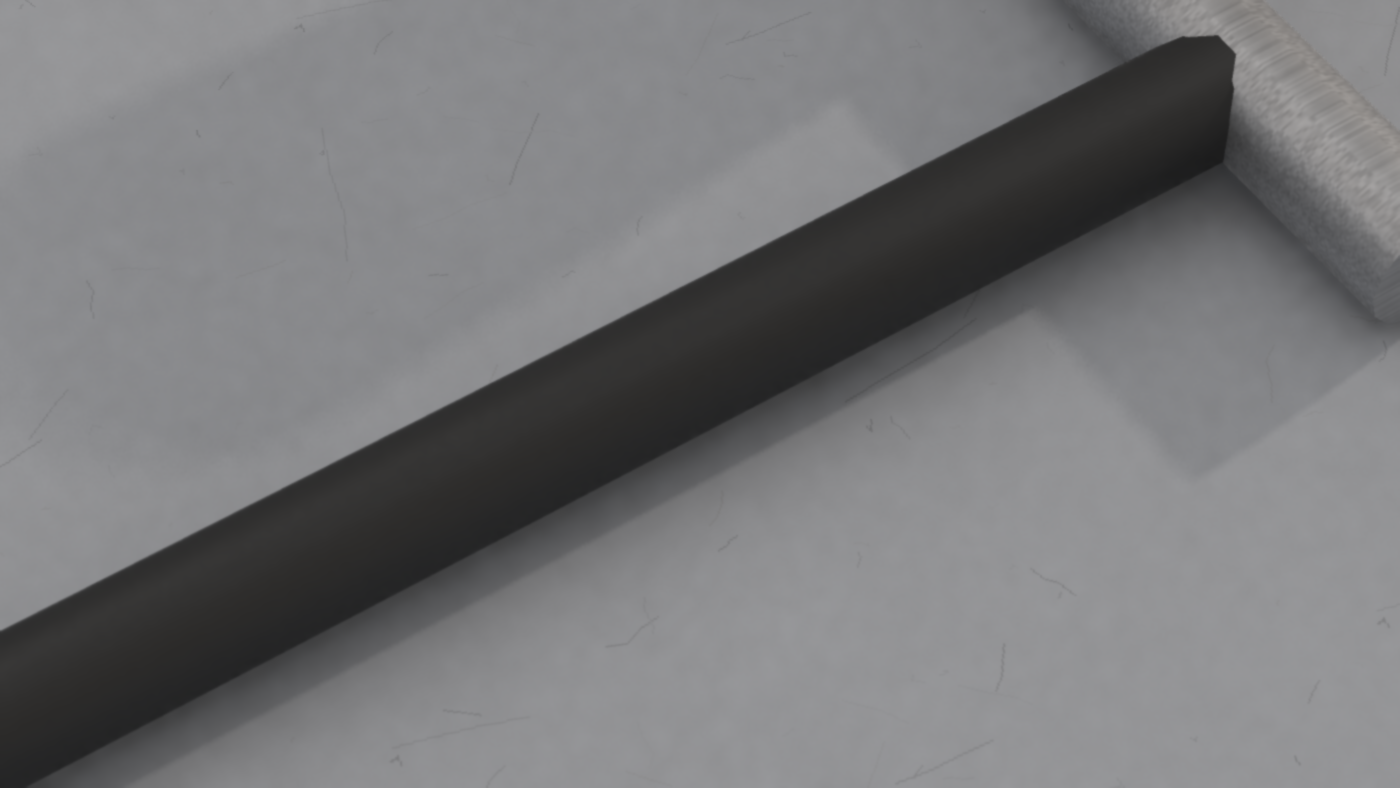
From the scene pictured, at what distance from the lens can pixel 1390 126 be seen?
2.168ft

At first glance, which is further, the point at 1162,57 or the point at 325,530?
the point at 1162,57

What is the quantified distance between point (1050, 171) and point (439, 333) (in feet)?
0.375

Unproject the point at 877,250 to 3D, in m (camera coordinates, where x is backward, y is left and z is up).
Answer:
(-0.643, -0.031, 0.025)

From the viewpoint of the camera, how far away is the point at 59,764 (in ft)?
1.953

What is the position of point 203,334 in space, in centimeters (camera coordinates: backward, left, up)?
(-66.3, 9.0, 1.1)

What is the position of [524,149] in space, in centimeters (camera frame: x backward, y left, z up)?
(-69.0, 3.3, 4.6)

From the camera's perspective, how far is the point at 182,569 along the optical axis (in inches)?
23.62

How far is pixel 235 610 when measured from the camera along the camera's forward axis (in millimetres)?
599

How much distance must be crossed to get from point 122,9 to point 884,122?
0.496 feet

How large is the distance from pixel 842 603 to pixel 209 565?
109 mm

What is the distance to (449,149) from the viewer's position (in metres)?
0.690

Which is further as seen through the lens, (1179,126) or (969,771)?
(1179,126)

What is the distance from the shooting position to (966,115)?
27.37 inches

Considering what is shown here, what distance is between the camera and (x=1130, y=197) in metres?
0.665

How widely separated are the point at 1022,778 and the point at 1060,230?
0.356ft

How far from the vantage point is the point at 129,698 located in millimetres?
594

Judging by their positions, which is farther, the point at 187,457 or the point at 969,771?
the point at 187,457

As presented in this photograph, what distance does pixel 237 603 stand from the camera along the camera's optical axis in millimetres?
599

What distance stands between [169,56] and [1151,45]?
18.9 centimetres

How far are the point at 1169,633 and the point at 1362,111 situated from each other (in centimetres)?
10.8
